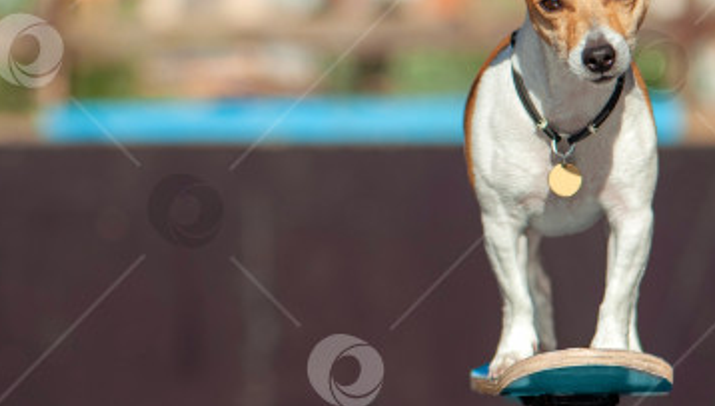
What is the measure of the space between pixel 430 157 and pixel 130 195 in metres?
1.24

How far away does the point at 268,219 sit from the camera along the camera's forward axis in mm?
6872

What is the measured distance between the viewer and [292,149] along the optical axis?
6862mm

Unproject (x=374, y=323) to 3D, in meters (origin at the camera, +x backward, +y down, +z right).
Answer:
(-6.77, 0.49, 0.07)

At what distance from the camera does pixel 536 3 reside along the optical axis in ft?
9.40

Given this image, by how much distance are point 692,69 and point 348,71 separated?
5652 mm

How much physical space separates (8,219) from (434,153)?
180 centimetres

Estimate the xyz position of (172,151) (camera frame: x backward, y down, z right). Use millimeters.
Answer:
(-6923, -213, -758)

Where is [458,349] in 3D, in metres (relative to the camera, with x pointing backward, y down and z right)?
(-6.74, 0.59, 0.41)

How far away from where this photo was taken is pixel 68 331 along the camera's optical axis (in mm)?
6945

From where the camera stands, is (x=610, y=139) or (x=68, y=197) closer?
(x=610, y=139)

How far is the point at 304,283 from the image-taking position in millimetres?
6859

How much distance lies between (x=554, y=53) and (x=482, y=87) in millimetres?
248

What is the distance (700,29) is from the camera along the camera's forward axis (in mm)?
7351

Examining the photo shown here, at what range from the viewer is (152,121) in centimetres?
892

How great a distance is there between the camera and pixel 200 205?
691 centimetres

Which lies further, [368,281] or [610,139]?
[368,281]

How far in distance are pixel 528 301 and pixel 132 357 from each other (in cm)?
411

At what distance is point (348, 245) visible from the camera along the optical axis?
6841 millimetres

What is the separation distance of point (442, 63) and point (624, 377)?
1483cm

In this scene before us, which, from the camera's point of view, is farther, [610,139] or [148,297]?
[148,297]
